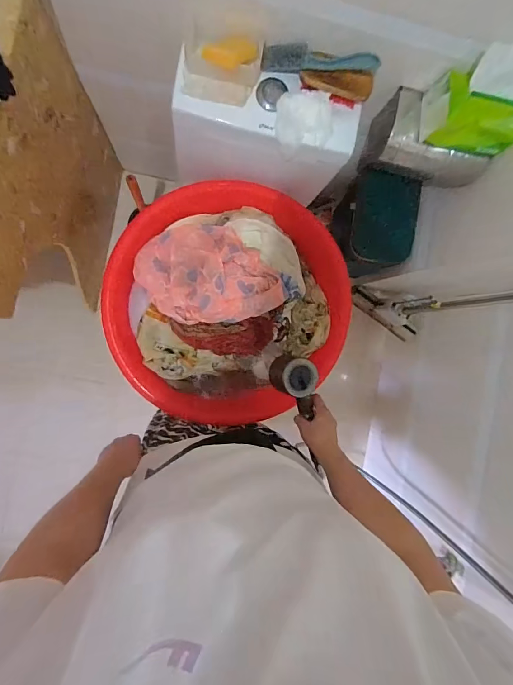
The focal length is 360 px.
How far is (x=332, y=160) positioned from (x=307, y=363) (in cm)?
42.8

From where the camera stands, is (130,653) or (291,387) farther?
(291,387)

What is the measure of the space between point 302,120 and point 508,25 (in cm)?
36.7

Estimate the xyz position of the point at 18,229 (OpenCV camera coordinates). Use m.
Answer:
(-0.459, -0.221, 0.673)

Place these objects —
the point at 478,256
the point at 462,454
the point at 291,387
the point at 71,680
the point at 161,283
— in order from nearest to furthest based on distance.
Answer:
1. the point at 71,680
2. the point at 291,387
3. the point at 161,283
4. the point at 478,256
5. the point at 462,454

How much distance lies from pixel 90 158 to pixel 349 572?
1.082 m

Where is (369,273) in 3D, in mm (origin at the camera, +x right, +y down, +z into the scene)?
(341, -216, 1107)

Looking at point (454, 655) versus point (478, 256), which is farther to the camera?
point (478, 256)

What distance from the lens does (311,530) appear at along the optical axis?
0.320m

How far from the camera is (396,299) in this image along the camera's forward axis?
117.1 centimetres

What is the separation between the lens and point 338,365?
1.624 metres

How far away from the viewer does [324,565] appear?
28.8cm

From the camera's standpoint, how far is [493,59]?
1.809ft

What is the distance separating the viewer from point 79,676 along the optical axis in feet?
0.668

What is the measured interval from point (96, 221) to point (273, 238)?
61.5cm

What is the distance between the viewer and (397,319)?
121.0cm

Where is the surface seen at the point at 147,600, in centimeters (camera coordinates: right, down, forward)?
(-7.0, 16.2, 24.1)

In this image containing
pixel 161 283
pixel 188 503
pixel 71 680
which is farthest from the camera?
pixel 161 283

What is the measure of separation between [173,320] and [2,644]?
1.925 ft

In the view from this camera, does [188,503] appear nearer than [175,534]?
No

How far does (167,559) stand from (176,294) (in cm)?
57.1

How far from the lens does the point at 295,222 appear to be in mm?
835

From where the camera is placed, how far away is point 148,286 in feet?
2.507
